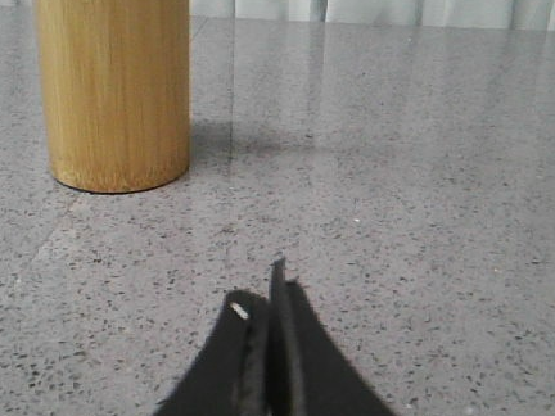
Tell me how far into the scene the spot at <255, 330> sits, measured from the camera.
~9.7 centimeters

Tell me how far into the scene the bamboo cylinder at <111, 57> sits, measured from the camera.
~30.5 centimeters

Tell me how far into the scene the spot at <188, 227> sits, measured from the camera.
~31.3 centimeters

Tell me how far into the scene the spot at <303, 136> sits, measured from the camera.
~42.4 centimeters

